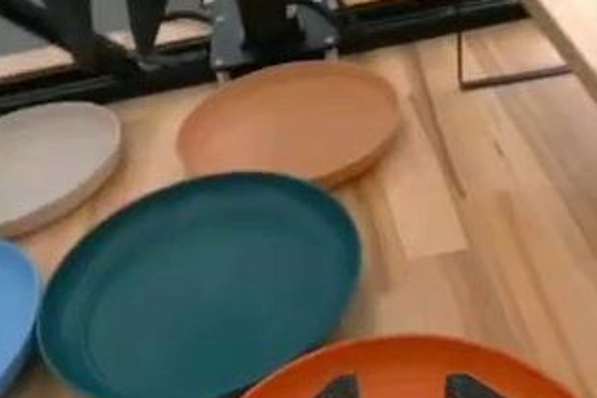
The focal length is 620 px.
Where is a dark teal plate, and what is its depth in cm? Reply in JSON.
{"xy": [203, 287], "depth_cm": 40.2}
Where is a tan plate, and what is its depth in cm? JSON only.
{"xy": [6, 178], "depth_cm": 54.2}
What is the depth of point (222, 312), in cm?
38.4
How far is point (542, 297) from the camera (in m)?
0.365
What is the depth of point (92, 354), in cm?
37.2
